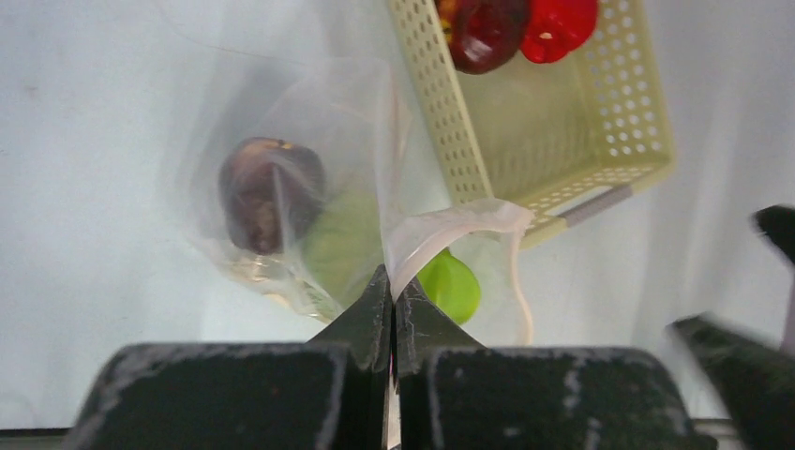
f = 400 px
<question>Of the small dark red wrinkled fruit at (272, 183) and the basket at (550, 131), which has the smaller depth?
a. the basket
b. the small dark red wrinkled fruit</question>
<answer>b</answer>
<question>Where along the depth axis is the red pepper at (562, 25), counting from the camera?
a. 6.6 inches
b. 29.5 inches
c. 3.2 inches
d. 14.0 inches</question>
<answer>d</answer>
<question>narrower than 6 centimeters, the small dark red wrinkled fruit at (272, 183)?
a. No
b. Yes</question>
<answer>a</answer>
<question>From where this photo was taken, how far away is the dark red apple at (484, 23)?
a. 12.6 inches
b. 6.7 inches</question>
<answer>a</answer>
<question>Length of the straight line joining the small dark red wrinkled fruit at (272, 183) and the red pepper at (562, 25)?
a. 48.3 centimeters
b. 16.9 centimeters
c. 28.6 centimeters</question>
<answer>c</answer>
